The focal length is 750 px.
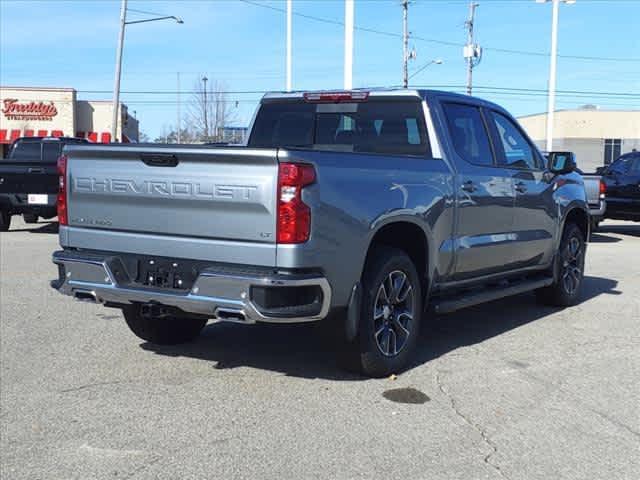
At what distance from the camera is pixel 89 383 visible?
5277 mm

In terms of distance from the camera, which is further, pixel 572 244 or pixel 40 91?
pixel 40 91

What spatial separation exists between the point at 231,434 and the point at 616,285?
691 centimetres

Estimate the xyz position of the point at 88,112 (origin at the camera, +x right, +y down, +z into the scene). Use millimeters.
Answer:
(-14000, -7710, 45125)

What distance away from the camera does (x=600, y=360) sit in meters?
6.00

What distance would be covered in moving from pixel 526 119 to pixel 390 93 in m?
69.9

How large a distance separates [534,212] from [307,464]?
4255mm

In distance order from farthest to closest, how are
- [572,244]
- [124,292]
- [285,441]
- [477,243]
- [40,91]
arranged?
[40,91]
[572,244]
[477,243]
[124,292]
[285,441]

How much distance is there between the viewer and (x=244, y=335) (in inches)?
263

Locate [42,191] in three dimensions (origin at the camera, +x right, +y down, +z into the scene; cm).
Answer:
(-545, -95, 1466)

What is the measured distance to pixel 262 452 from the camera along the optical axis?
407cm

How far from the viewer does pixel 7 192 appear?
14922 mm

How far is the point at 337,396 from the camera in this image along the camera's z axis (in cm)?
499

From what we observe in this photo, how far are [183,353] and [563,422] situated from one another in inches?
118

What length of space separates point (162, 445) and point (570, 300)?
5.45 meters

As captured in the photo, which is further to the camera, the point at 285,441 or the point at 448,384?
the point at 448,384

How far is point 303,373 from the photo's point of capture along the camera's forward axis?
5512 millimetres

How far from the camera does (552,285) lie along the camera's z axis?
7.98 meters

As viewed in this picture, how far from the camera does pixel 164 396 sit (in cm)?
498

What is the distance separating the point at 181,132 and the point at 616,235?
4808cm

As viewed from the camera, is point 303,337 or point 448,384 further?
point 303,337

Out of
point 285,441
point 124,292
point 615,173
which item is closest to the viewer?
point 285,441

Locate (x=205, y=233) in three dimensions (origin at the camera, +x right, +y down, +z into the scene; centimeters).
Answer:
(-72, -4, 469)
